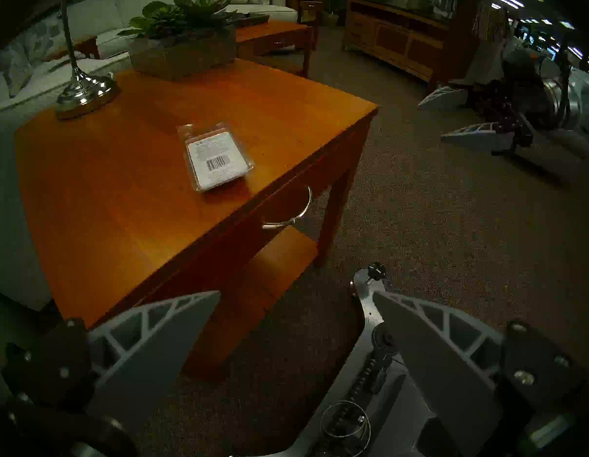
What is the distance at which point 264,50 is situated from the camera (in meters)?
1.49

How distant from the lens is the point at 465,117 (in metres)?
1.92

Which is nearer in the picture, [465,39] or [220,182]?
[220,182]

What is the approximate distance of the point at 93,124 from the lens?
0.35 meters

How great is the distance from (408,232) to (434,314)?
3.527ft

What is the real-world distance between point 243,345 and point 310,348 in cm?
21.1

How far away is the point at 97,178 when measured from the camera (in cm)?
27.0

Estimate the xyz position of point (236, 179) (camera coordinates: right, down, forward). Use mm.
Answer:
(-69, -58, 280)

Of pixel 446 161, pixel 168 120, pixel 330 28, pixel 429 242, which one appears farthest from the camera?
pixel 330 28

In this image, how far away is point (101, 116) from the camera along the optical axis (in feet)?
1.21

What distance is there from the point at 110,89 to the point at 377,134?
1518 millimetres

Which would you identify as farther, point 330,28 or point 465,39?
point 330,28

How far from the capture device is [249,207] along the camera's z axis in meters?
0.27

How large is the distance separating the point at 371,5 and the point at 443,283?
302.7 centimetres

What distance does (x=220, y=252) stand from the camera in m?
0.27

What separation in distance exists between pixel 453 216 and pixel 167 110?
127.4 centimetres

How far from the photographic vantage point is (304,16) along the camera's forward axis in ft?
9.56

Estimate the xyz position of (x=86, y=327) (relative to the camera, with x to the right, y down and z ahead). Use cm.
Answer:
(-17.2, 8.1, 16.4)

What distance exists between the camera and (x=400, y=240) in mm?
1012

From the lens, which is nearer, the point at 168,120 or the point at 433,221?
the point at 168,120

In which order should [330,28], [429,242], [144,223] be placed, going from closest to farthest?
[144,223]
[429,242]
[330,28]

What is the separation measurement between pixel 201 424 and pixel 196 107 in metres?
0.79

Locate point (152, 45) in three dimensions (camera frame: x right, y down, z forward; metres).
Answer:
(-0.302, -0.388, 0.422)
